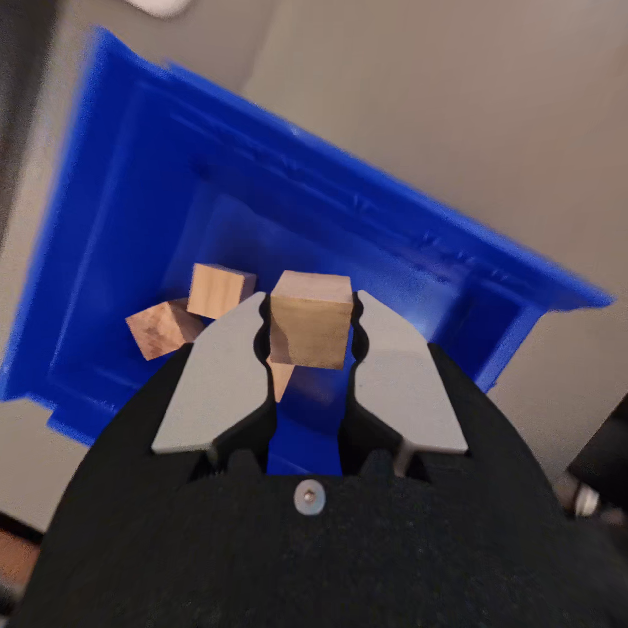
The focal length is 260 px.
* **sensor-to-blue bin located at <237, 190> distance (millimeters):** 227
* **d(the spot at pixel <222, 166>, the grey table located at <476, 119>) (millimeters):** 208
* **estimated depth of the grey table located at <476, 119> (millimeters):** 209
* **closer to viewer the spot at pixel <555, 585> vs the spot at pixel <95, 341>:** spot at pixel <555, 585>
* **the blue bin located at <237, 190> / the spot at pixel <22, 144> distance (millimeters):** 196
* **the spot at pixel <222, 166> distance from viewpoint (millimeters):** 220
